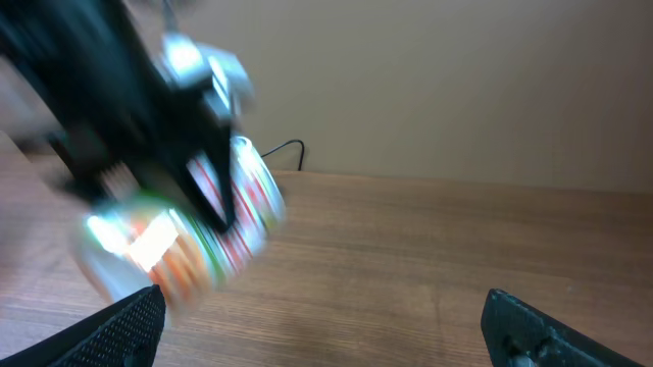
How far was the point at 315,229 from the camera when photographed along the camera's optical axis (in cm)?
47.0

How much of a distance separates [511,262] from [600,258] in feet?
0.398

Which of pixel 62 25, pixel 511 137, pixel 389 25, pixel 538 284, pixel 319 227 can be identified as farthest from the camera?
pixel 511 137

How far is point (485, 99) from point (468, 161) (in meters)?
0.114

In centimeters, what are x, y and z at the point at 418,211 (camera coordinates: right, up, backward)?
(15.0, -4.6, -52.0)

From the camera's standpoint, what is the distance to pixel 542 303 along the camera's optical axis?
1.141 ft

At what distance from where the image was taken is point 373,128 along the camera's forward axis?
0.600 meters

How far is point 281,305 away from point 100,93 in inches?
10.28

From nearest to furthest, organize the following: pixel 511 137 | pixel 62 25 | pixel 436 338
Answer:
1. pixel 62 25
2. pixel 436 338
3. pixel 511 137

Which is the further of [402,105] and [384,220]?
[402,105]

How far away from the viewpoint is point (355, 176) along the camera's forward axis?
63.3 centimetres

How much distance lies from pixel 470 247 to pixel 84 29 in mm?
448

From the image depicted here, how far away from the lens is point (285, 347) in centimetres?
29.7

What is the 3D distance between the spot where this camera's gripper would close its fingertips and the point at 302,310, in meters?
0.260

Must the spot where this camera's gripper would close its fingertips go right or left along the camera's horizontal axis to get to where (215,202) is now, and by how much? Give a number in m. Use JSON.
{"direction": "left", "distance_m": 0.059}

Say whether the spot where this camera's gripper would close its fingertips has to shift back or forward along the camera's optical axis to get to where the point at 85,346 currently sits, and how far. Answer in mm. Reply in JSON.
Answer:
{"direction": "back", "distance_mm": 31}

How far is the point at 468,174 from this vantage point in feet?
2.019

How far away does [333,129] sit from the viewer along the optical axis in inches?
24.07

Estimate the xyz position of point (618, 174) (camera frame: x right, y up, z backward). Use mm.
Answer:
(521, 13, -578)

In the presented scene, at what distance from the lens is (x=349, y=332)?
12.27 inches

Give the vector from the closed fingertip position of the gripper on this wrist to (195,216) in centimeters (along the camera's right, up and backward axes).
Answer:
(-6.8, 1.7, -8.1)

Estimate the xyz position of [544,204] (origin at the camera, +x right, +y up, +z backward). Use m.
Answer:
(0.367, -0.037, -0.546)

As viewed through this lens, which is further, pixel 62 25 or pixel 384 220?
pixel 384 220

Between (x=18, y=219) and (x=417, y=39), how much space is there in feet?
2.174

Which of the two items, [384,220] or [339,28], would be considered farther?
[339,28]

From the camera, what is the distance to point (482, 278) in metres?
0.383

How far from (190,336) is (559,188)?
0.646 m
